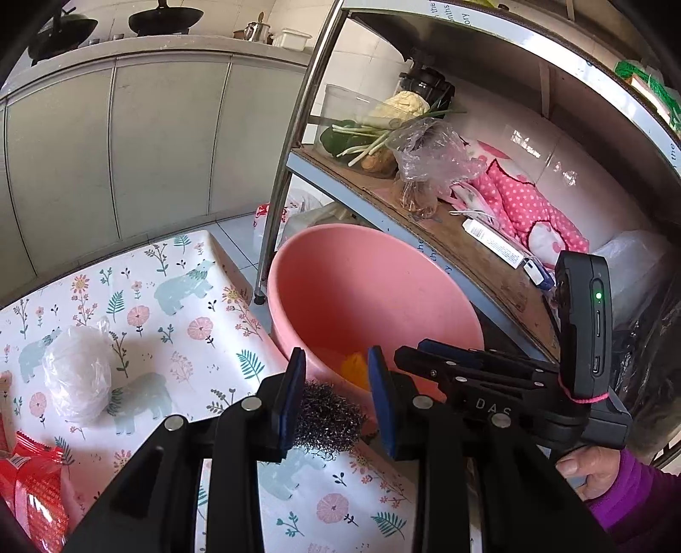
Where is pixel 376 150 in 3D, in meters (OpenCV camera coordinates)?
(0.071, -0.261, 0.440)

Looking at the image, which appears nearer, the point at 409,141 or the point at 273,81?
the point at 409,141

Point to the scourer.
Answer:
(327,418)

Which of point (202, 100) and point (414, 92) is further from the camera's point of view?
point (202, 100)

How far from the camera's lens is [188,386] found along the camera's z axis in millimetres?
159

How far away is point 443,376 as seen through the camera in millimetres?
149

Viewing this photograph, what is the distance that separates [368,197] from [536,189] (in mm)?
438

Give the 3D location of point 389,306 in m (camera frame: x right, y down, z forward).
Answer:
(0.073, 0.024, 0.368)

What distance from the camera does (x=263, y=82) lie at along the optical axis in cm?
70.2

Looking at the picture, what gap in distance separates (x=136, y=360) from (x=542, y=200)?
2.416 ft

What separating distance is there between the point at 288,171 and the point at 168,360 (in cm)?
49.8

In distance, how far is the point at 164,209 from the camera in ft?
2.611

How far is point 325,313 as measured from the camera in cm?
37.9

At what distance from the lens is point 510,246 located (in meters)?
0.393

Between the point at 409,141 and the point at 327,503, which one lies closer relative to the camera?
the point at 327,503

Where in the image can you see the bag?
[77, 374]

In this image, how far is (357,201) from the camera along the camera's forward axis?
44.4 cm

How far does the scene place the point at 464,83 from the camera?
1.651 ft

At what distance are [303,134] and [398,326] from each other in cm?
43.9
